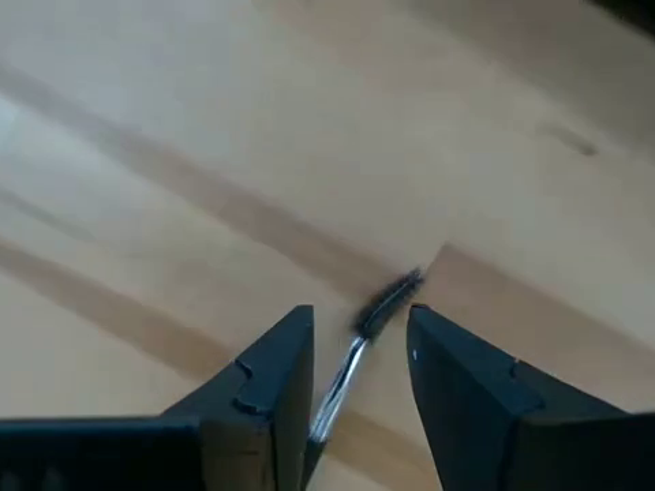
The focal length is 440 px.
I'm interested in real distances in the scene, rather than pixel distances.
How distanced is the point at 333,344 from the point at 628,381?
0.266 feet

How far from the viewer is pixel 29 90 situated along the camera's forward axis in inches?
4.36

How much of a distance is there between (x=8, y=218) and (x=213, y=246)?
55 mm

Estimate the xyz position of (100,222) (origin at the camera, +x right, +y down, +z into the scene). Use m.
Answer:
(-0.060, -0.006, 0.115)

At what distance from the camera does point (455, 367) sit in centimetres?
7.6

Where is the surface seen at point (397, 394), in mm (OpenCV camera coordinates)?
(19, 41, 121)

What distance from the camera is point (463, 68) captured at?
10.9 cm

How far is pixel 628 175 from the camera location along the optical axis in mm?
112

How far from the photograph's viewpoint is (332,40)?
108mm

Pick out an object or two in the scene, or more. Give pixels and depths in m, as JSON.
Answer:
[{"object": "thin brush", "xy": [384, 307], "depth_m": 0.116}]

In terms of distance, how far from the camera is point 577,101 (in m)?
0.110

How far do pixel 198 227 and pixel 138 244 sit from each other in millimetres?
17

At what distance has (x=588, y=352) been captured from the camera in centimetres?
11.9

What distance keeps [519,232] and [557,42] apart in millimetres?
48

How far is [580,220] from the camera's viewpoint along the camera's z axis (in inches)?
4.48
